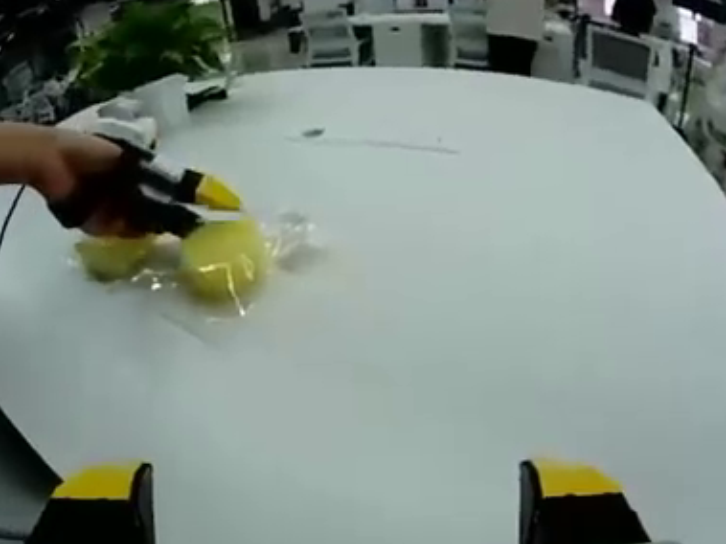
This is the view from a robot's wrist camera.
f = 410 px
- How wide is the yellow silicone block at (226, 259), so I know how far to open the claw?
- My estimate is 0.08 metres.
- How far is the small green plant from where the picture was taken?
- It's roughly 0.68 metres from the lens.
